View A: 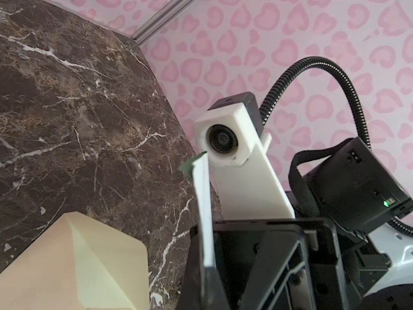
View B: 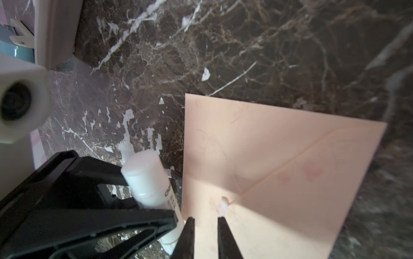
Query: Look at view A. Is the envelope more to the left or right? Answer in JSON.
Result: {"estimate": "left"}
